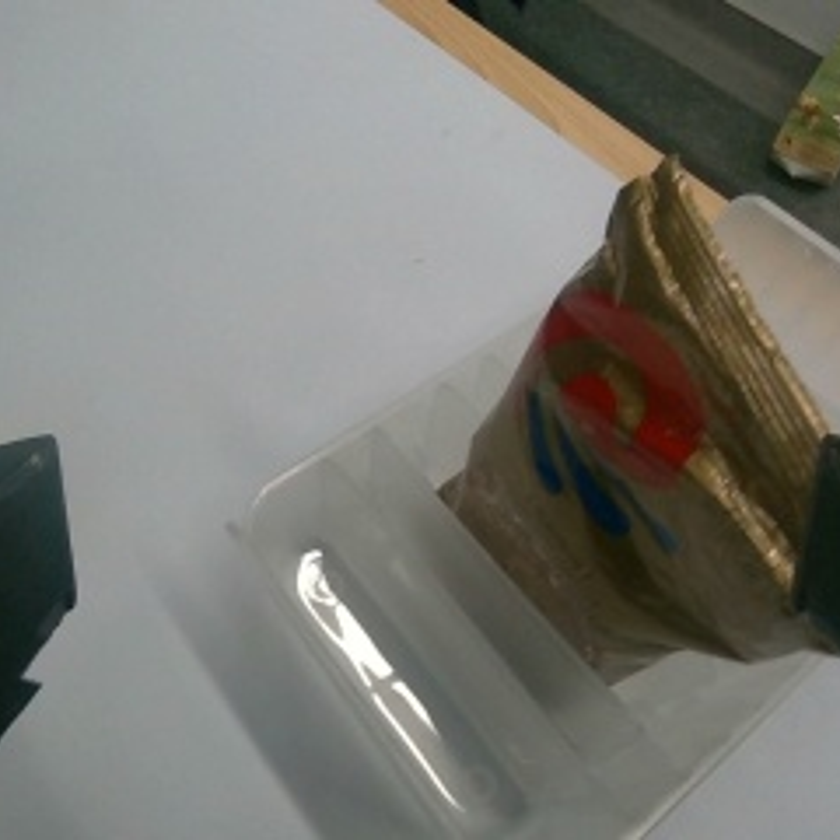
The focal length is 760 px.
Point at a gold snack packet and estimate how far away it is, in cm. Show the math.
Position in the image: (628, 495)
Endpoints: (550, 311), (749, 661)
Apparent span = sqrt((749 - 550)^2 + (661 - 311)^2) = 403 px
Actual span: about 8.3 cm
Distance = focal length * actual span / apparent span = 760 * 8.3 / 403 = 15.7 cm
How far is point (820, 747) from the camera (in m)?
0.280
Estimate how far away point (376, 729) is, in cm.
27.1
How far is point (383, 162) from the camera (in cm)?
42.2
